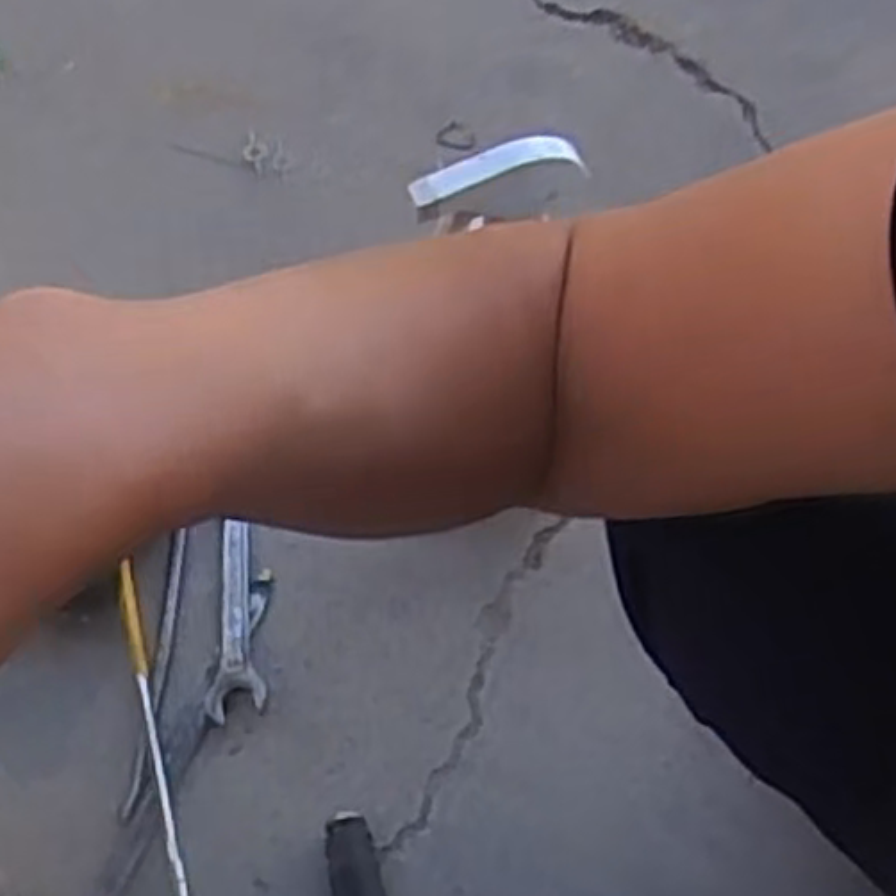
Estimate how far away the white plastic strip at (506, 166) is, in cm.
58.9
